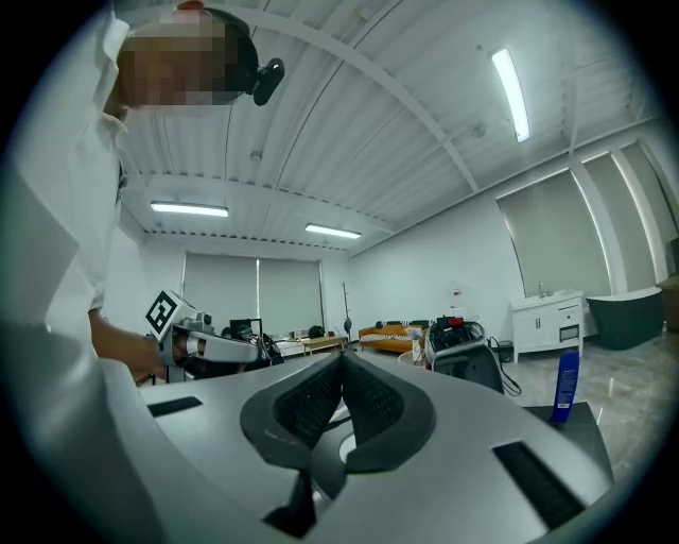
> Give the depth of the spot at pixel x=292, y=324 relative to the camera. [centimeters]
around 408.8 centimeters
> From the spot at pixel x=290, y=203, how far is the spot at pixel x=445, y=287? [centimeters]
around 324.0 centimeters
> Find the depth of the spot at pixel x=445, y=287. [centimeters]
around 280.6 centimeters
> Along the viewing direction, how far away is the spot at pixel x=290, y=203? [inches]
around 97.6 inches
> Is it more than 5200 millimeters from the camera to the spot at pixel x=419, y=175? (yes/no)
no
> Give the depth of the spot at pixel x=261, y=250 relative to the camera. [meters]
around 3.863 meters
